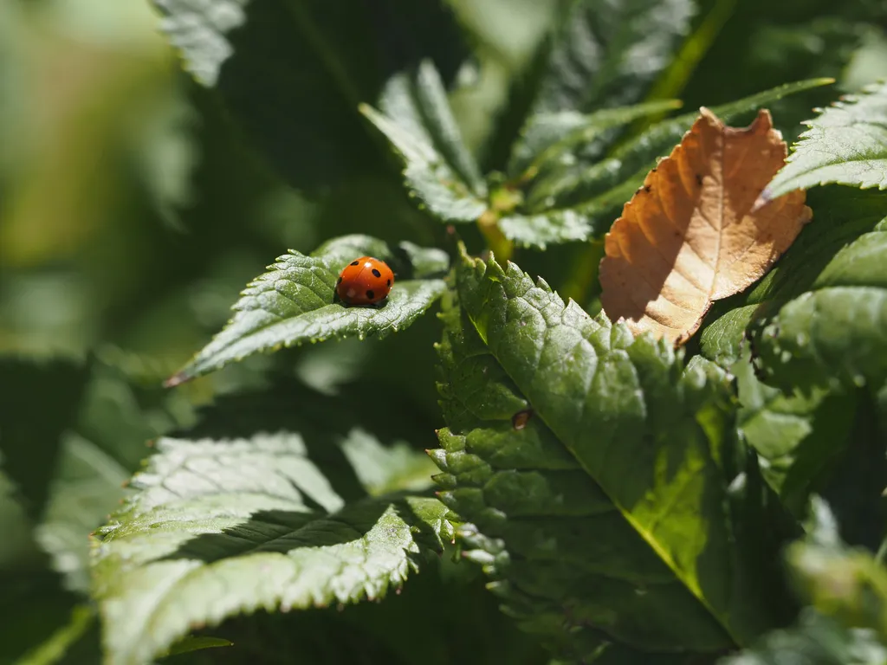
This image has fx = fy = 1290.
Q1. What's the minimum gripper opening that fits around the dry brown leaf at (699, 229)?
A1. Around 0.7 in

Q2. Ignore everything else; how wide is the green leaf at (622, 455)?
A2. Around 1.3 in

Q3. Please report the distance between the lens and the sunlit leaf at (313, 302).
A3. Around 5.9 in

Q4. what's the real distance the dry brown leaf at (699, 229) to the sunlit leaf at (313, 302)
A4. Around 1.9 in

